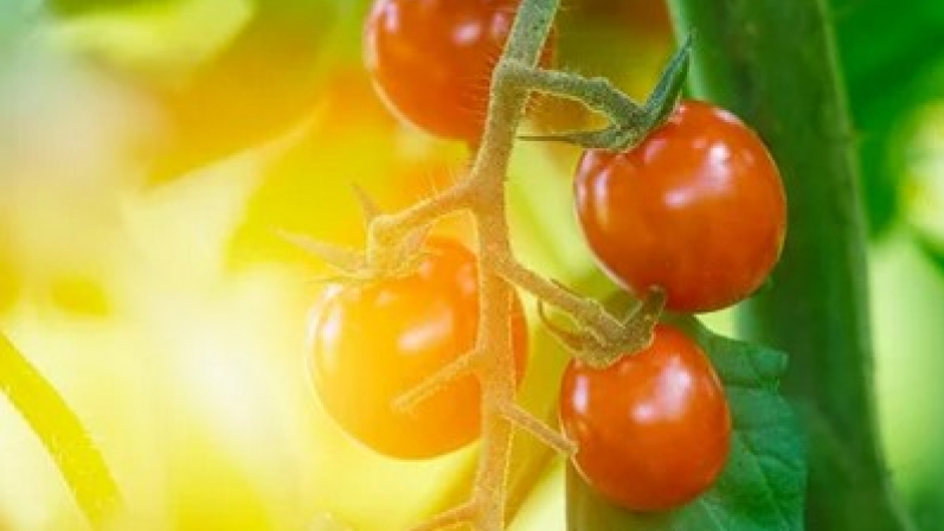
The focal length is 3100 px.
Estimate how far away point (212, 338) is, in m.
0.57
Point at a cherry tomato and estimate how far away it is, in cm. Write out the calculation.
Location: (404, 354)
Edges: (360, 441), (461, 247)
Size in the image = √((461 − 360)² + (441 − 247)²) = 219 px
Real size ≈ 2.8 cm
Depth = focal length × real size ÷ size in the image = 3100 × 2.8 ÷ 219 = 39.6 cm
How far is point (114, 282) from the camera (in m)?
0.57
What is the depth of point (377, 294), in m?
0.40
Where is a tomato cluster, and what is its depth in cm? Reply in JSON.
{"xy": [628, 228], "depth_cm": 39.6}
